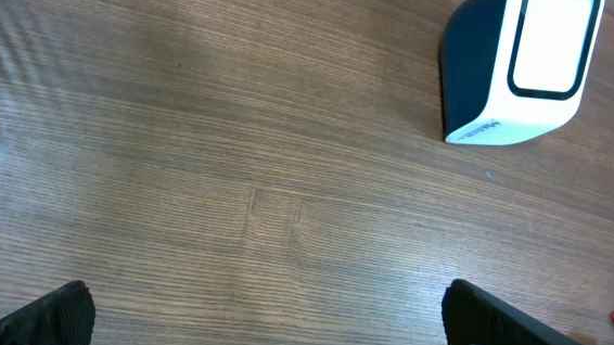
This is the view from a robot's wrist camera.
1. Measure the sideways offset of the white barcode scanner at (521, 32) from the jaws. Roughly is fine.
It's 0.18 m right.
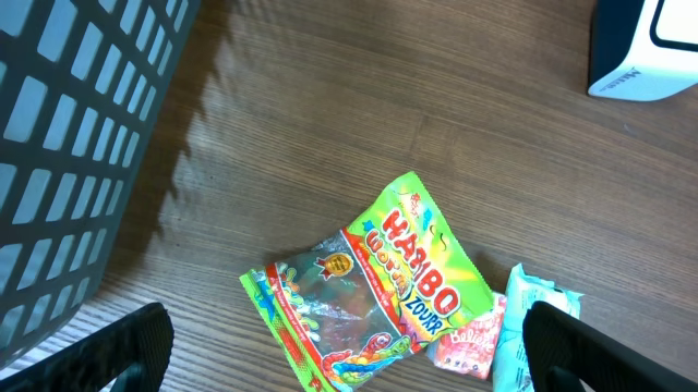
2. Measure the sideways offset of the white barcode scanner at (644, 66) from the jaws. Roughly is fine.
It's 0.26 m right.
